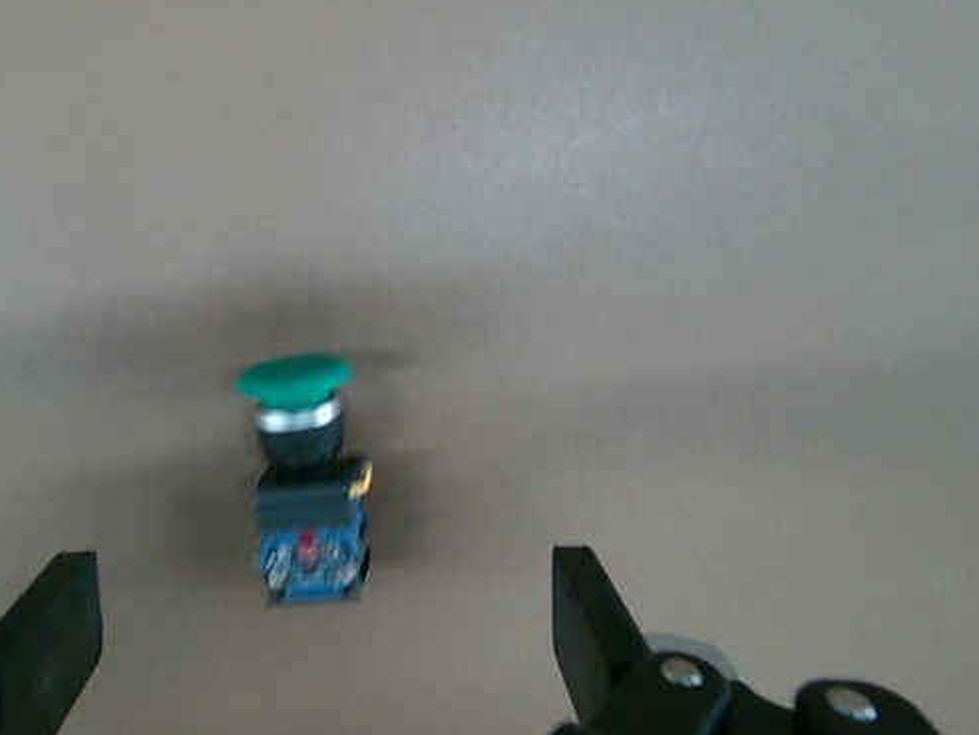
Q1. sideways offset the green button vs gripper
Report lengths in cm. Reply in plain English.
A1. Measured left/right from the fingertips, the green button sits 1.7 centimeters left.

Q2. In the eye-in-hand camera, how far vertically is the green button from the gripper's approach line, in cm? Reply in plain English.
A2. In the end effector frame, the vertical misalignment between the approach axis and the green button is 1.5 centimeters up.

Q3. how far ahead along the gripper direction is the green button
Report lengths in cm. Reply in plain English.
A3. In the gripper's forward direction, the gap from the tips to the green button measures 9.6 centimeters.

